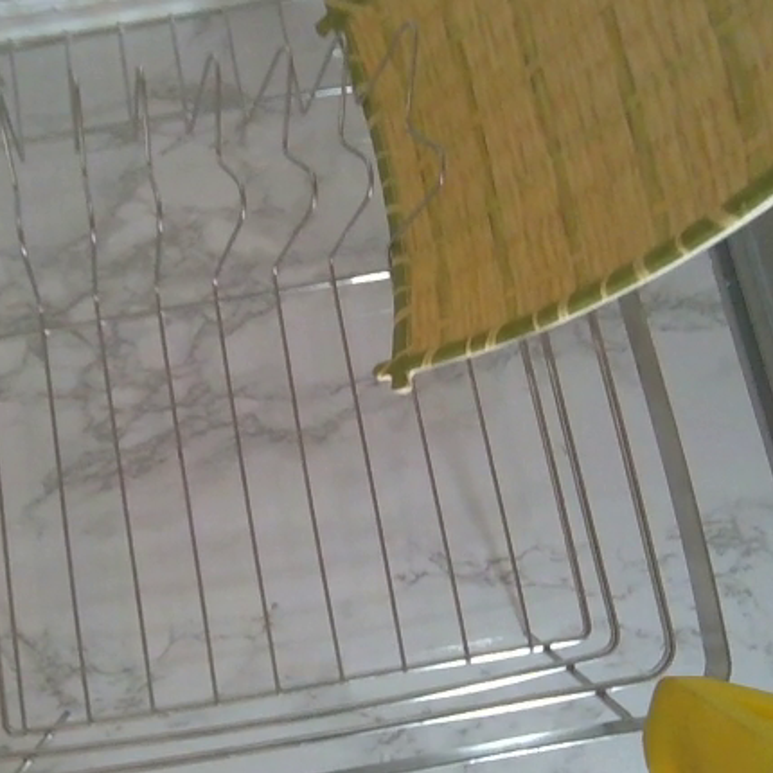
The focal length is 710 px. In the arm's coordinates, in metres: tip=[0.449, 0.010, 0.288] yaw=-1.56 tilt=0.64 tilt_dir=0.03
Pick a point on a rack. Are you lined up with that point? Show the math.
Rack: pixel (166, 450)
Where the gripper would land if it went straight down: (305, 621)
Error right in the picture ≈ -0.074 m
Error up in the picture ≈ 0.088 m
Picture right, in the arm's axes = (cos(yaw), sin(yaw)) = (cos(-1.56), sin(-1.56)) = (0.011, -1.000)
Picture up, in the arm's axes = (-sin(yaw), cos(yaw)) = (1.000, 0.011)
Move = error right × picture right + error up × picture up = -0.074 × (0.011, -1.000) + 0.088 × (1.000, 0.011) = (0.087, 0.075) m
Goal = tip + move = (0.449, 0.010) + (0.087, 0.075) = (0.536, 0.085) m
Distance to move = √(0.087² + 0.075²) = 0.115 m
Lined up (within 0.02 m)? 0.115 ≥ 0.02, so no
